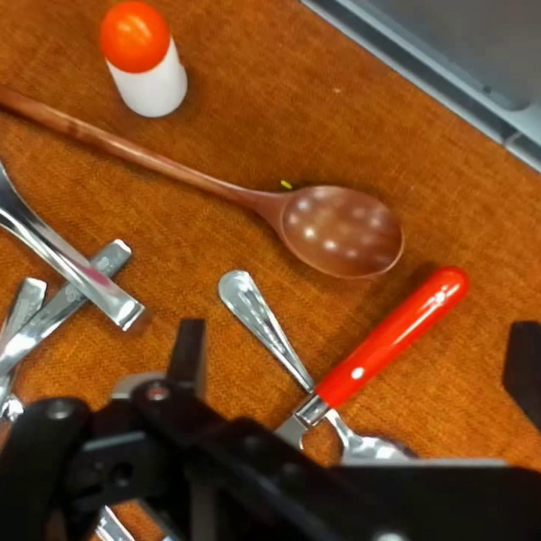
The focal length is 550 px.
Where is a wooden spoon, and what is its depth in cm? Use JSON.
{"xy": [335, 226], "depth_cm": 25.2}
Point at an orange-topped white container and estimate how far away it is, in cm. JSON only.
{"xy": [138, 47], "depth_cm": 21.7}
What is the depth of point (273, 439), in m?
0.094
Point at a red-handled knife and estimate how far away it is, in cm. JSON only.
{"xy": [435, 297], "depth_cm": 24.1}
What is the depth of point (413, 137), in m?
0.270
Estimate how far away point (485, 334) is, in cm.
26.1
